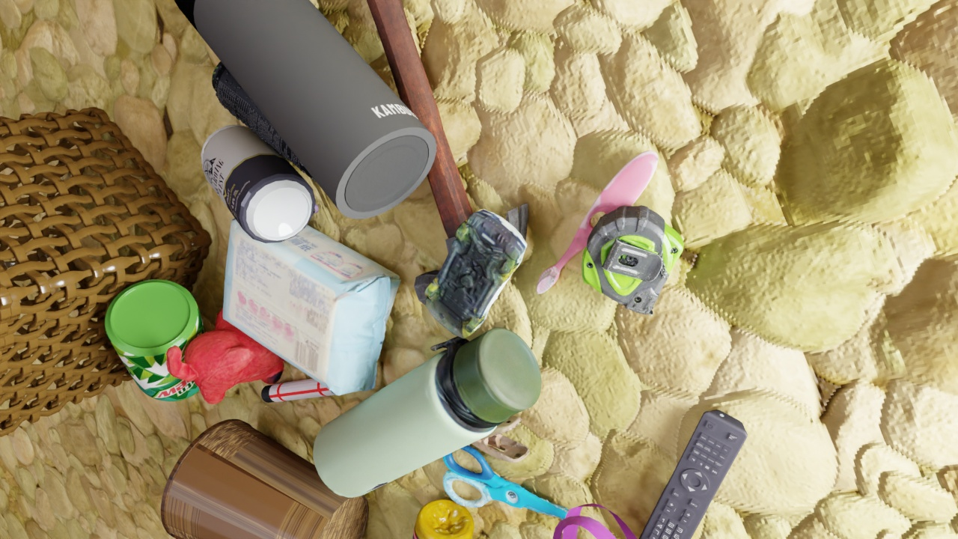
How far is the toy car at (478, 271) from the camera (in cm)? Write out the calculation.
Opposite edges: (527, 205), (434, 319)
True size ≈ 10.6 cm
Size in the image = sqrt((527 - 434)^2 + (319 - 205)^2) = 147 px
Focal length ≈ 690 px
Distance = focal length * true size / size in the image = 690 * 10.6 / 147 = 49.8 cm
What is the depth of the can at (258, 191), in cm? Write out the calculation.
Opposite edges: (207, 138), (300, 231)
True size ≈ 11.4 cm
Size in the image = sqrt((300 - 207)^2 + (231 - 138)^2) = 132 px
Distance = focal length * true size / size in the image = 690 * 11.4 / 132 = 59.6 cm
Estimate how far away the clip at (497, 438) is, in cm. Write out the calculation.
Opposite edges: (472, 443), (520, 422)
True size ≈ 4.4 cm
Size in the image = sqrt((520 - 472)^2 + (443 - 422)^2) = 52 px
Distance = focal length * true size / size in the image = 690 * 4.4 / 52 = 58.4 cm
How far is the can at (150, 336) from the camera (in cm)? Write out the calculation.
Opposite edges: (155, 279), (155, 399)
True size ≈ 12.4 cm
Size in the image = 399 - 279 = 120 px
Distance = focal length * true size / size in the image = 690 * 12.4 / 120 = 71.3 cm
